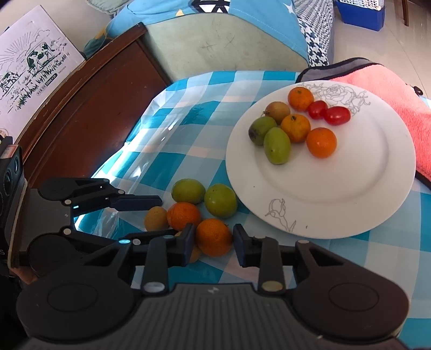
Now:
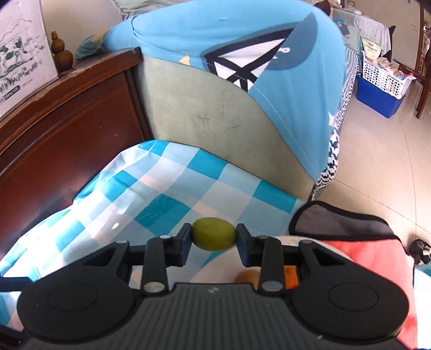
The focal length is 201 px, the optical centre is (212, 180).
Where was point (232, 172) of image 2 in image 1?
[242, 73]
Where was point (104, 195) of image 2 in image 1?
[149, 127]
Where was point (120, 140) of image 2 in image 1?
[150, 90]
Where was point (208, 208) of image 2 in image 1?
[232, 96]
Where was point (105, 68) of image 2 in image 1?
[122, 40]
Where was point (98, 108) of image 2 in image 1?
[126, 69]
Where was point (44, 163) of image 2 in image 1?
[94, 117]
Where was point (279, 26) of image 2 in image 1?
out of view
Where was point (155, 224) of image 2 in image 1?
[196, 119]
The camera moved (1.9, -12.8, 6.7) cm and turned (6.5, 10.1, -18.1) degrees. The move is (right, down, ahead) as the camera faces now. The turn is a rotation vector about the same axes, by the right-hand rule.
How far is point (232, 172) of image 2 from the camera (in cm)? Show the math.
Same point in image 1: (242, 73)
Lens distortion: too large to triangulate
Estimated depth: about 28.4 cm
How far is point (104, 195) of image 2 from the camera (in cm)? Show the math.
Same point in image 1: (149, 127)
Lens distortion: too large to triangulate
Estimated depth: about 28.3 cm
